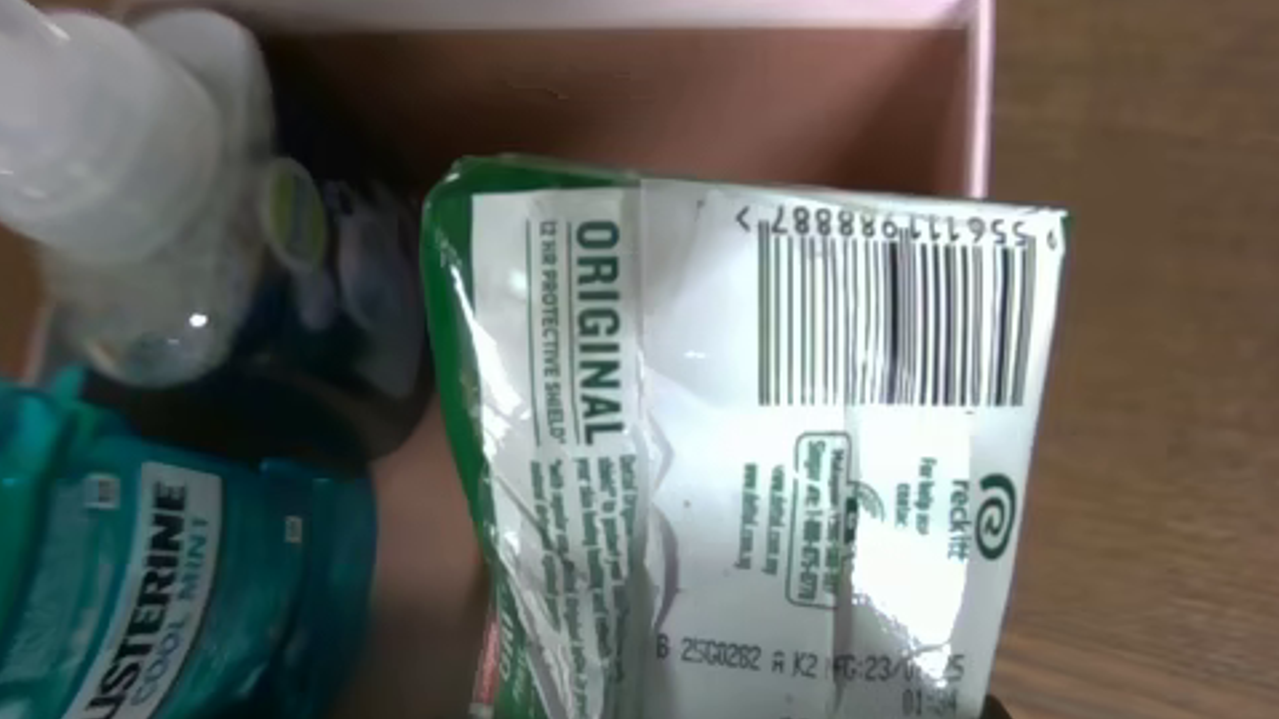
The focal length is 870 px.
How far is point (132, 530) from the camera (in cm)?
16.7
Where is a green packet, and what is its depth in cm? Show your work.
Location: (740, 356)
Opposite edges: (482, 539), (1008, 590)
Span in the image = sqrt((1008 - 482)^2 + (590 - 539)^2) = 528 px
Physical span: about 4.7 cm
Depth = focal length * physical span / span in the image = 870 * 4.7 / 528 = 7.7 cm
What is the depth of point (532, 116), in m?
0.231
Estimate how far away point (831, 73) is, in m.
0.192
